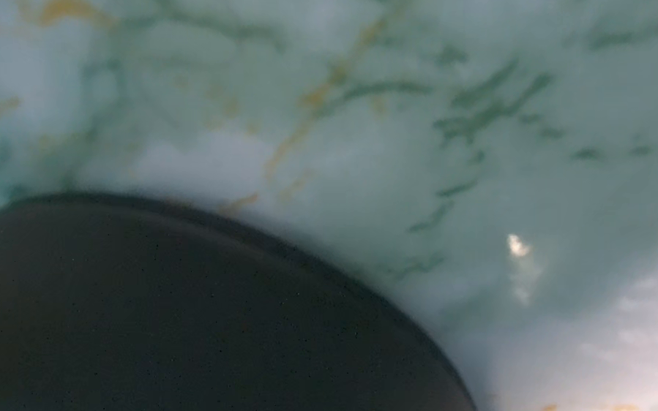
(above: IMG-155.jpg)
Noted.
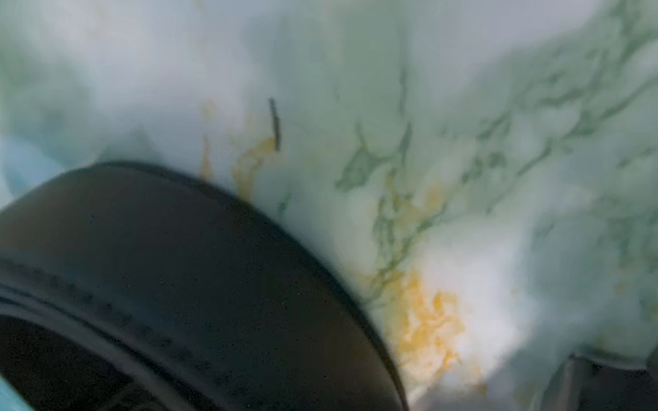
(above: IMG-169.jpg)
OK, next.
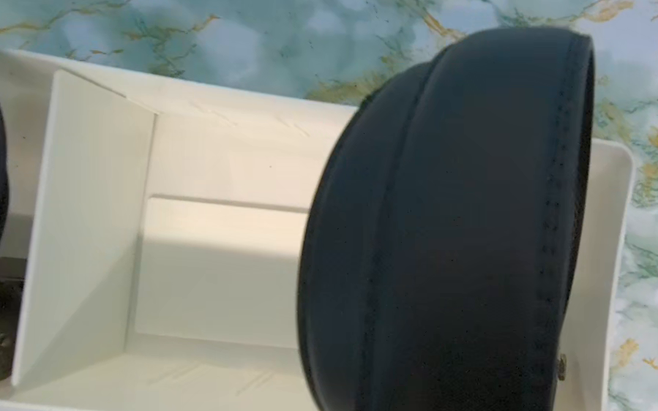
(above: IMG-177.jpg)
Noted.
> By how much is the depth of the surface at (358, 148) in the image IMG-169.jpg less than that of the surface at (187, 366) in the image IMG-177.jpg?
0.159 metres.
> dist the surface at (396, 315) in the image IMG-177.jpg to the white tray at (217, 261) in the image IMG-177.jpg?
0.187 metres.
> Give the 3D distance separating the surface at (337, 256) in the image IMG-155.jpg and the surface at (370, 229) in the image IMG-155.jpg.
0.008 metres.
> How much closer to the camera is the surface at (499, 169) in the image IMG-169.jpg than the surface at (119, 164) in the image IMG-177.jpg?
0.172 metres.
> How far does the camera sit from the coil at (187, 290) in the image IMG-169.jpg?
0.097 metres.
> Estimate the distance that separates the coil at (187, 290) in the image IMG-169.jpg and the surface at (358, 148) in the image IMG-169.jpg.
0.040 metres.
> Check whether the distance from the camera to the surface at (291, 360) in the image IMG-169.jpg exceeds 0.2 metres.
Nope.
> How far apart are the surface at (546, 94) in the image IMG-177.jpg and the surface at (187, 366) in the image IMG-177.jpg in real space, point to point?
0.213 metres.
